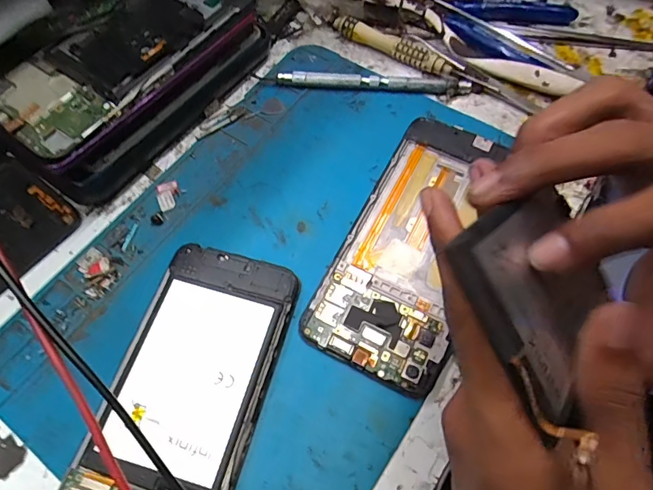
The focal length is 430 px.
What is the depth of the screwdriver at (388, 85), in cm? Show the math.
Edges: (272, 78), (478, 88)
Physical size across the line of sight: about 14.1 cm
Size in pixels = sqrt((478 - 272)^2 + (88 - 78)^2) = 206 px
Depth = focal length * physical size / size in pixels = 430 * 14.1 / 206 = 29.4 cm
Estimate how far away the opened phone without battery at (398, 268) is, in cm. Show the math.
Edges: (482, 136), (357, 370)
Physical size across the line of sight: about 14.9 cm
Size in pixels = sqrt((482 - 357)^2 + (370 - 136)^2) = 265 px
Depth = focal length * physical size / size in pixels = 430 * 14.9 / 265 = 24.2 cm
